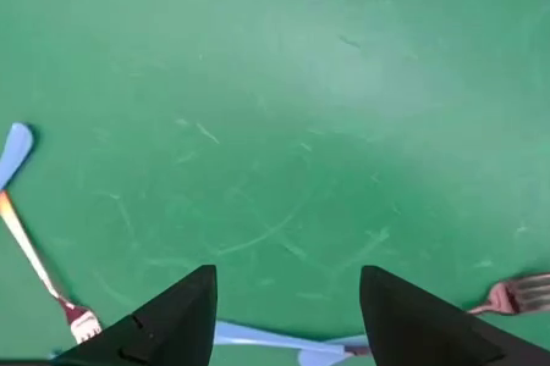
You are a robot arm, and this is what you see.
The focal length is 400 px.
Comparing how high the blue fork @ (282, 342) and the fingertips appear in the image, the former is lower.
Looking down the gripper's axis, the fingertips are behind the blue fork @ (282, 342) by 12.6 cm.
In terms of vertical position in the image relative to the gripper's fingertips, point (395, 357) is further down.
